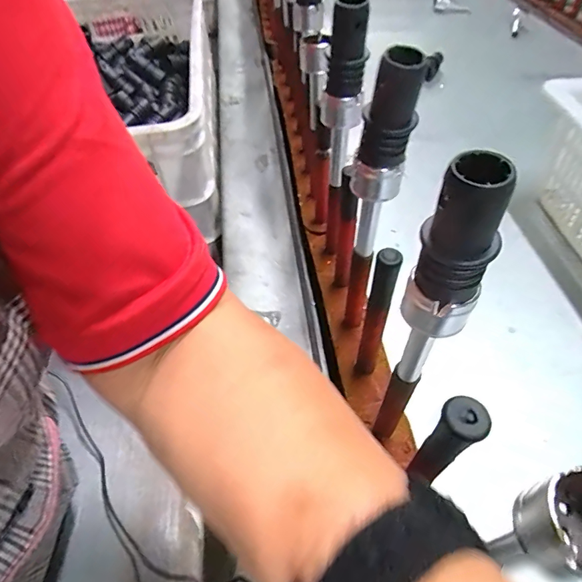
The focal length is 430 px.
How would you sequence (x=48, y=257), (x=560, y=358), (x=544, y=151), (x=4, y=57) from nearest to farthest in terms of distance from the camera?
1. (x=4, y=57)
2. (x=48, y=257)
3. (x=560, y=358)
4. (x=544, y=151)

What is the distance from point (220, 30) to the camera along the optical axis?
3.358 ft

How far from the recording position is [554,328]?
434 millimetres

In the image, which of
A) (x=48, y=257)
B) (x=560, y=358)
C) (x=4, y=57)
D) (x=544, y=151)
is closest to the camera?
(x=4, y=57)

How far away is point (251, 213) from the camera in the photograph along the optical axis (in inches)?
22.08

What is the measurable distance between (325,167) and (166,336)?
0.999 ft

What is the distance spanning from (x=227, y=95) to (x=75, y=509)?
26.75 inches

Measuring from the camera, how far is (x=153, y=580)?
17.74 inches

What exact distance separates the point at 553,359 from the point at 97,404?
1.798 feet

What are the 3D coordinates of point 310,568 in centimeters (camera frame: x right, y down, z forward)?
(0.6, 8.0, 12.3)

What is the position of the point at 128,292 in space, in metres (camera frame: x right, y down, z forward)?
(-0.071, 0.000, 0.187)

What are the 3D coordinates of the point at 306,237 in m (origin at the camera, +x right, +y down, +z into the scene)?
(0.018, -0.064, 0.505)

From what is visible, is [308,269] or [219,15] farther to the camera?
[219,15]

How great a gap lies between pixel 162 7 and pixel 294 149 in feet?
1.509

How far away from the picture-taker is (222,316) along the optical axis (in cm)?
22.1

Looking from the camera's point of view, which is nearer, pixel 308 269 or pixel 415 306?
pixel 415 306

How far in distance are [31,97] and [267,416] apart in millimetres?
147

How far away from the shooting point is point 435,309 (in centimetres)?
19.9

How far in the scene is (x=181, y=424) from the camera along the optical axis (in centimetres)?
18.4

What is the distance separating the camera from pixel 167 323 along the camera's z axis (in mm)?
203

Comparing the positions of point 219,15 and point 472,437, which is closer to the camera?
point 472,437

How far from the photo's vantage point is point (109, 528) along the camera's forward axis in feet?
1.574

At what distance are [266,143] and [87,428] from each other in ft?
1.562
